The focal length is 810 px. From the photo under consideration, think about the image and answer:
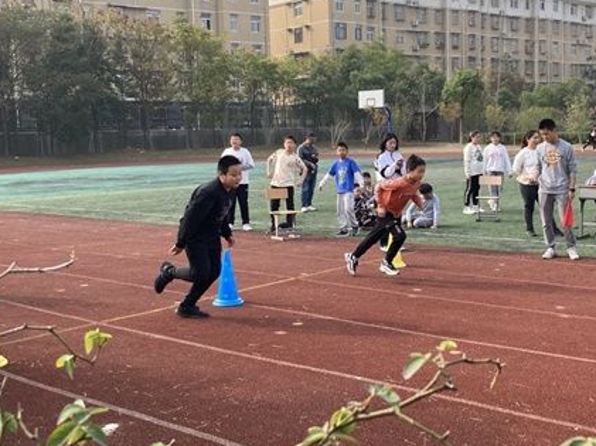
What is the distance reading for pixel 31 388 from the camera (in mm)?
5875

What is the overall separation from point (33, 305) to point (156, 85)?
45.2m

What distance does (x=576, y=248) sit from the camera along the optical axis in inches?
461

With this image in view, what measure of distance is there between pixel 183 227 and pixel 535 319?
11.4 ft

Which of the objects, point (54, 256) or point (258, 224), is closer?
point (54, 256)

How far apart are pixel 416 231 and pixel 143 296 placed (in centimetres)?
648

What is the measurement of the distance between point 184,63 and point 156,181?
26.0m

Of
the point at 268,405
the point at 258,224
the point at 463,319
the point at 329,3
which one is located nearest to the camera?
the point at 268,405

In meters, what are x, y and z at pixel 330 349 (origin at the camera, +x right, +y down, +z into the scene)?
(0.27, 1.04, 6.66)

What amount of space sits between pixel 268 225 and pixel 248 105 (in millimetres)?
44409

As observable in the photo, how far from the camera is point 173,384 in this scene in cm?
583

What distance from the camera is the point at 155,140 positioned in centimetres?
5386

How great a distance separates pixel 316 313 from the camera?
7.99m

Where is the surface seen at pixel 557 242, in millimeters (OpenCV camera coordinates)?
(3878, 296, 12041)

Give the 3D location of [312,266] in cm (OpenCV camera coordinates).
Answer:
(19, 58, 1074)

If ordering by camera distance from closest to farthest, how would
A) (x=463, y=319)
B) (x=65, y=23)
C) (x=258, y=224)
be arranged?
(x=463, y=319), (x=258, y=224), (x=65, y=23)

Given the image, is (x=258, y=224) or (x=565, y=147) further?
(x=258, y=224)

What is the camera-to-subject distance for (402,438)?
4680 millimetres

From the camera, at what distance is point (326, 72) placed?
6041 cm

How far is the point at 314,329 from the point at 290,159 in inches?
302

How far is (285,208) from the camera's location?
14.9m

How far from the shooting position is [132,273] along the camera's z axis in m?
10.5
